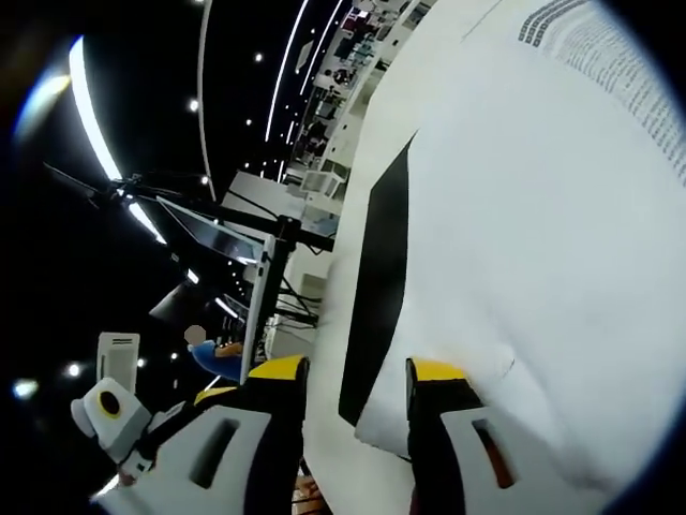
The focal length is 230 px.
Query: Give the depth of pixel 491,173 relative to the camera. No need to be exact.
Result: 4 inches
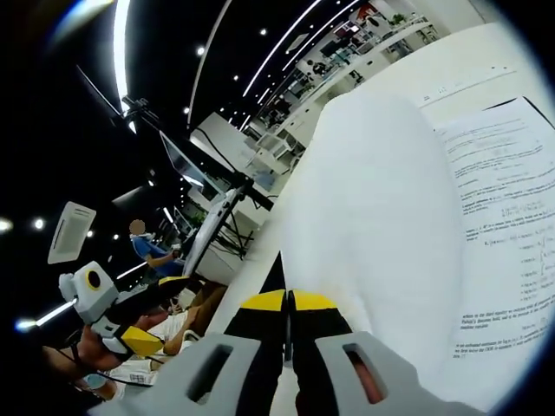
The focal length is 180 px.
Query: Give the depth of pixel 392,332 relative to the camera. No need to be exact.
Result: 4 inches
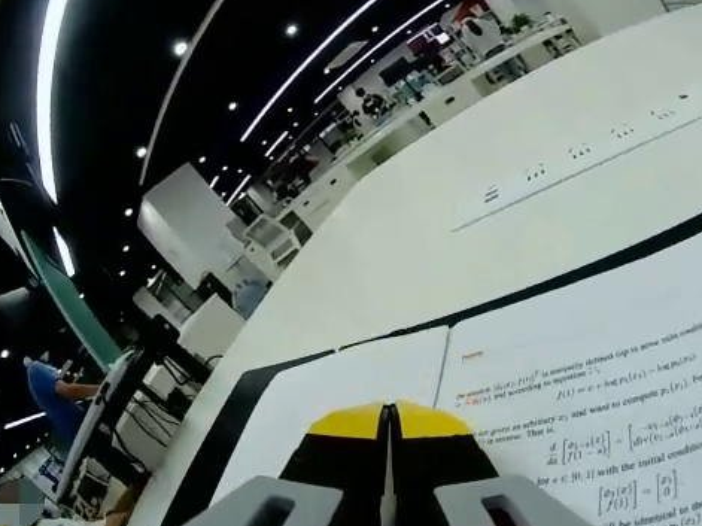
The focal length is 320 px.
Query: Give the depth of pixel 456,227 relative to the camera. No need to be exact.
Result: 11 inches
